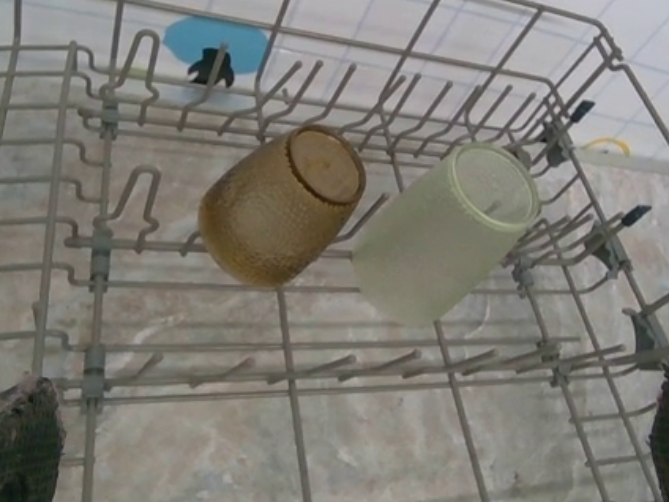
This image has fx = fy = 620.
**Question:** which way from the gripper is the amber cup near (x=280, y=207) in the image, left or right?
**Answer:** left

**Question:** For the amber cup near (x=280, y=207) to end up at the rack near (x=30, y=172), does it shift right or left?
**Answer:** left

